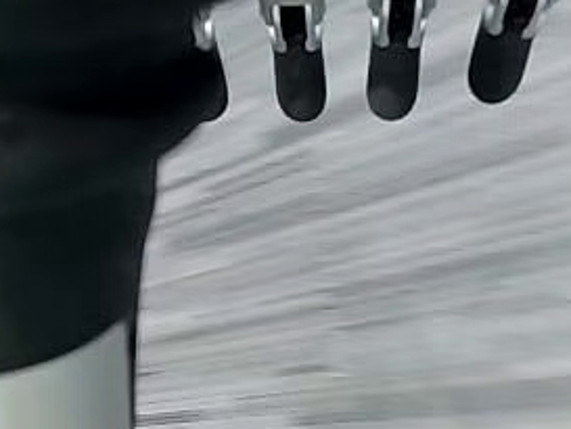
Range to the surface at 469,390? Depth: 62.2 centimetres.
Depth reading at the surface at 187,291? About 86.8 centimetres.
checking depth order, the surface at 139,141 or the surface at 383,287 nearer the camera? It looks like the surface at 139,141 is nearer.
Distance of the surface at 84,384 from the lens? It's 6.5 centimetres away.
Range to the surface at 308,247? 75.6 centimetres or so.
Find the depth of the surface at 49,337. Somewhere near 6.1 centimetres.
